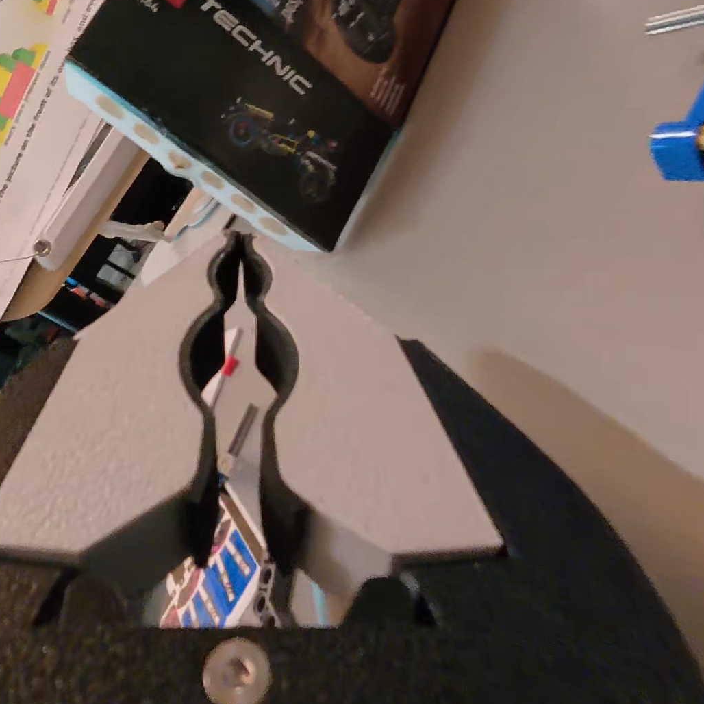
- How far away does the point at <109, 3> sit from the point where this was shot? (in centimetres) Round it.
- 18 centimetres.
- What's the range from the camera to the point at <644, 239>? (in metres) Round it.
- 0.15 metres.
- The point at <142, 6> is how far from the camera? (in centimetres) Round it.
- 19 centimetres.
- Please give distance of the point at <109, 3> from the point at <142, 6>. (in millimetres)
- 13 millimetres.
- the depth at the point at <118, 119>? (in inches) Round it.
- 8 inches.
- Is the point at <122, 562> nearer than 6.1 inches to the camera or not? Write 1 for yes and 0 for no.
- 1
